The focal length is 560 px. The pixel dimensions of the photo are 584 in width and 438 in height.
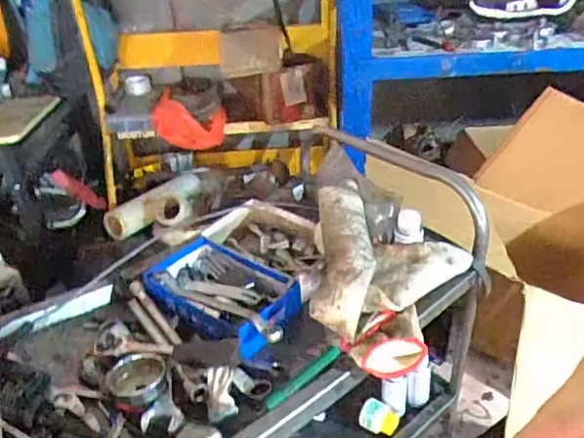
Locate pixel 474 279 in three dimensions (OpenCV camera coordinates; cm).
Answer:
(29.6, 9.8, 90.2)

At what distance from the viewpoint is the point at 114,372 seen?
73.2cm

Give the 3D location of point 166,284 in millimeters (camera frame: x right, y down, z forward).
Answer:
(-196, 101, 866)

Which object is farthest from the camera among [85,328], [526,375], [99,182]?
[99,182]

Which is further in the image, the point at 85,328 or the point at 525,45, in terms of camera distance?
the point at 525,45

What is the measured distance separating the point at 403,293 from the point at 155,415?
0.39 metres

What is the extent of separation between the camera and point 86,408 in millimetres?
725

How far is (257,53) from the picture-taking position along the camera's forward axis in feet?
5.45

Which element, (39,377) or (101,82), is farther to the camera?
(101,82)

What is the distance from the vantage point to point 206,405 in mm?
700

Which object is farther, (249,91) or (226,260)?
(249,91)

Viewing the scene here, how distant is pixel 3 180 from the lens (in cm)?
166.4

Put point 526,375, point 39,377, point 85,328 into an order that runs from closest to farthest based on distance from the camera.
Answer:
point 39,377 → point 85,328 → point 526,375

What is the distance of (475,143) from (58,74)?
1527mm

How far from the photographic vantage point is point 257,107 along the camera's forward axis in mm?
1786

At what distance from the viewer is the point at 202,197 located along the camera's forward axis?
203.5 centimetres

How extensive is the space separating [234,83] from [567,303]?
43.07 inches

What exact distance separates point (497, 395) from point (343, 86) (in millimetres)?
1041

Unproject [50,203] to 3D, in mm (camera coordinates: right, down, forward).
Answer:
(-759, -48, 1744)

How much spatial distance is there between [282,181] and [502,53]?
0.94 metres

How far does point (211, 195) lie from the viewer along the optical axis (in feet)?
6.78

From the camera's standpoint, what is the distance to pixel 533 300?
4.038 feet

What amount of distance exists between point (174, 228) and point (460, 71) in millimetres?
983
